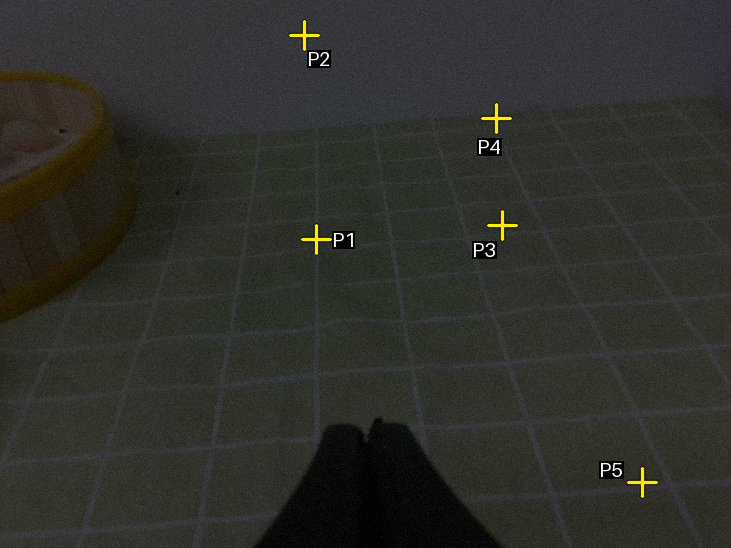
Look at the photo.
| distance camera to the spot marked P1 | 468 mm. |
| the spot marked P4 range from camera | 615 mm. |
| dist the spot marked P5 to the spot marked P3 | 209 mm. |
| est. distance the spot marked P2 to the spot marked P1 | 202 mm. |
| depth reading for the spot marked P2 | 580 mm. |
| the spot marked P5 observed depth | 298 mm. |
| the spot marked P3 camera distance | 470 mm. |
